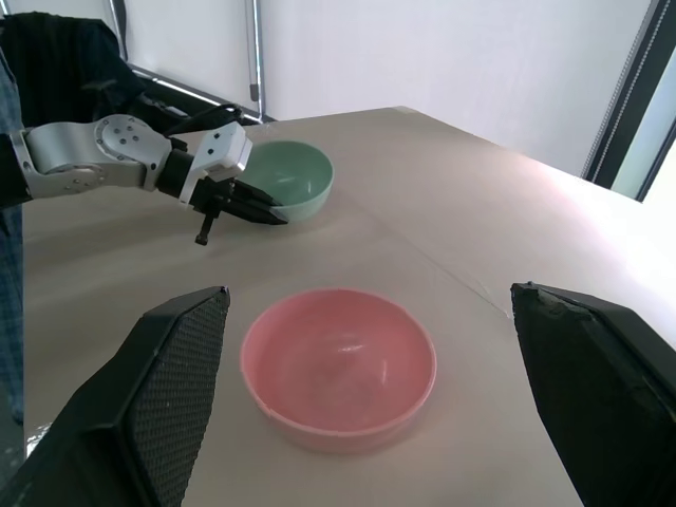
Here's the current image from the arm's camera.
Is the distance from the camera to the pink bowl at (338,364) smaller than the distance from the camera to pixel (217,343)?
No

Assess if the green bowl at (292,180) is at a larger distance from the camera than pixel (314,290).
Yes

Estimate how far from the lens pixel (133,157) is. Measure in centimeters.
38.0 cm

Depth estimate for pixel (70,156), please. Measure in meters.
0.353 m

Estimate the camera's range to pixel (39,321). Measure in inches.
13.9 in

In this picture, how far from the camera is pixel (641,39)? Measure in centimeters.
83.0 cm

